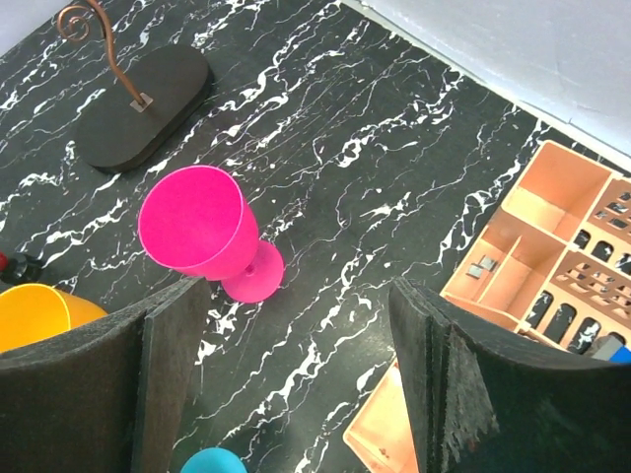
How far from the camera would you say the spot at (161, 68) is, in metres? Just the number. 0.543
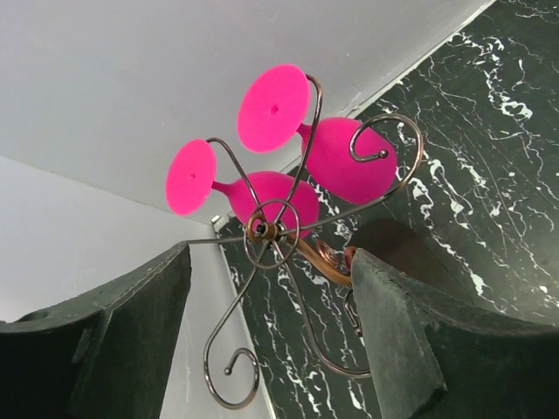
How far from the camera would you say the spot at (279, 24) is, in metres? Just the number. 0.505
